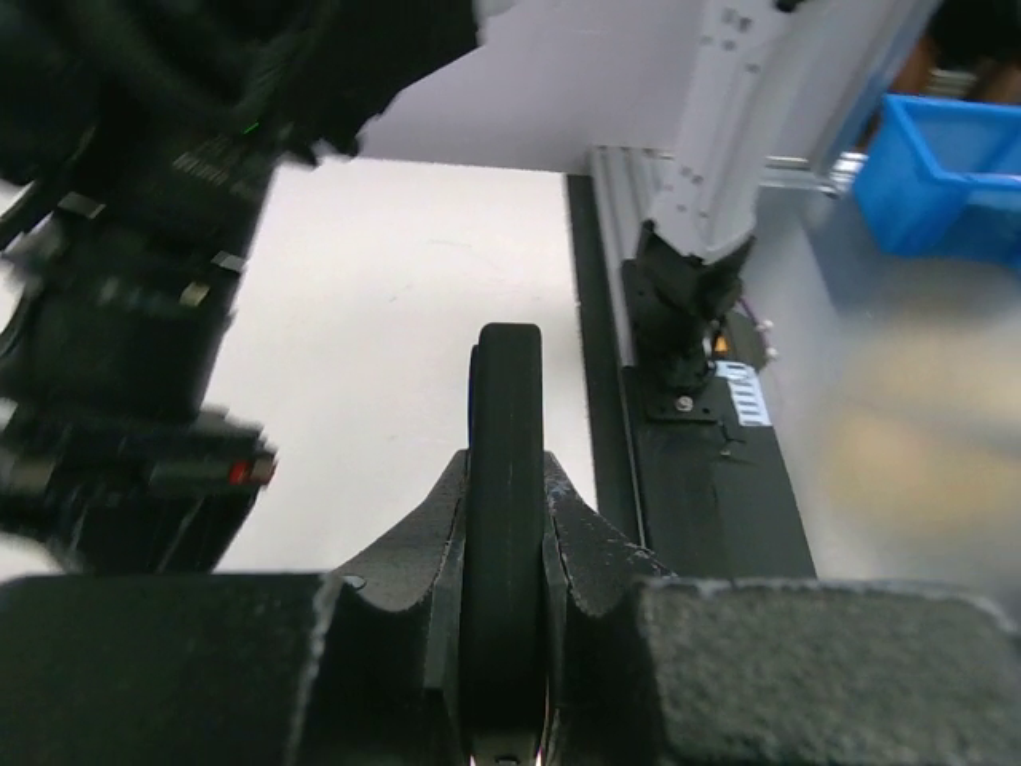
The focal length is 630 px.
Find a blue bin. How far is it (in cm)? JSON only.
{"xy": [937, 187], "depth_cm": 64.6}
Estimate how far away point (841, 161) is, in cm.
81.7
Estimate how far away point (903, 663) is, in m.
0.032
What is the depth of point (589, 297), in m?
0.643
